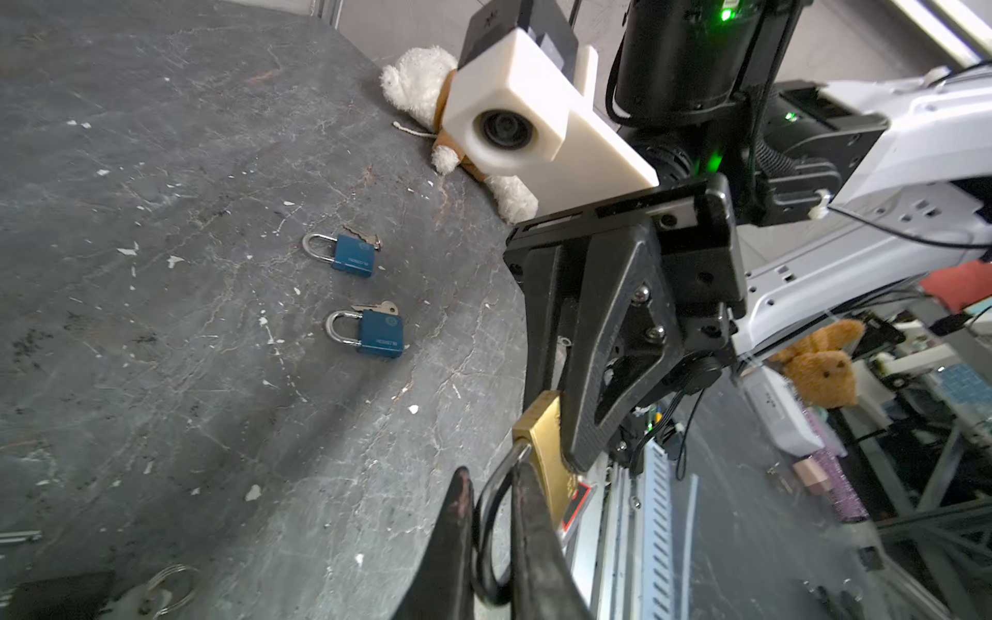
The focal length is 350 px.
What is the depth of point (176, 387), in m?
0.210
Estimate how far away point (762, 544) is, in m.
0.418
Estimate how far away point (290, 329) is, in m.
0.269
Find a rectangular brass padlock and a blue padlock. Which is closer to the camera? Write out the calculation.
Rectangular brass padlock: pixel (539, 424), depth ≈ 11.0 cm
Blue padlock: pixel (380, 324), depth ≈ 29.9 cm
Comparison: 11.0 < 29.9
Closer: rectangular brass padlock
